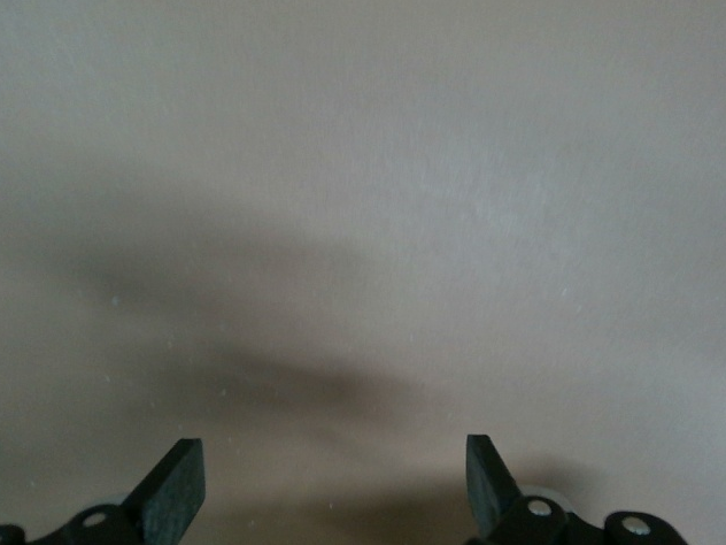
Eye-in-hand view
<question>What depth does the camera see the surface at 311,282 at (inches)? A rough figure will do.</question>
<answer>Around 8 inches.</answer>
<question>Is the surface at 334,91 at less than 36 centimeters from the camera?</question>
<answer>Yes</answer>
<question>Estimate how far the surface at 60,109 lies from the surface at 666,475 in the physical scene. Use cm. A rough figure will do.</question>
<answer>roughly 34 centimeters</answer>
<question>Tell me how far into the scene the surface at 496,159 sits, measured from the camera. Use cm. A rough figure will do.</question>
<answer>Its depth is about 20 centimeters.</answer>
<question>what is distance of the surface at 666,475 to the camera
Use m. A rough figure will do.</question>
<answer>0.23 meters.</answer>
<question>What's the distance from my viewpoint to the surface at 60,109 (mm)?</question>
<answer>The depth is 185 millimeters.</answer>
